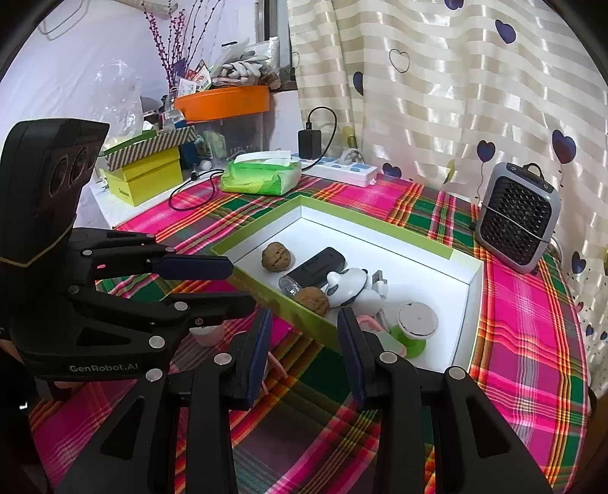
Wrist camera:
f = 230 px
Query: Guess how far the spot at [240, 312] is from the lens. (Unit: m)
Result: About 0.134 meters
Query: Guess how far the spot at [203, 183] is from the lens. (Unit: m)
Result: About 0.466 meters
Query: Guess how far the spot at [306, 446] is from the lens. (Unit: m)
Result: About 0.111 meters
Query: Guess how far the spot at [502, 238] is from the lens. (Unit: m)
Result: About 0.231 meters
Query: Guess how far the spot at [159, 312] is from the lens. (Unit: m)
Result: About 0.092 meters
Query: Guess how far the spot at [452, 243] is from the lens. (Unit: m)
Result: About 0.281 meters
